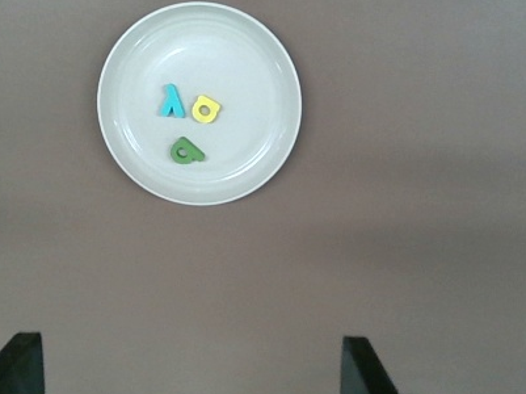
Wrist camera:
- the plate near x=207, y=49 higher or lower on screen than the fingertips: higher
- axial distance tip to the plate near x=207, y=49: 35 centimetres
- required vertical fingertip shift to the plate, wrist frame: 13 centimetres up
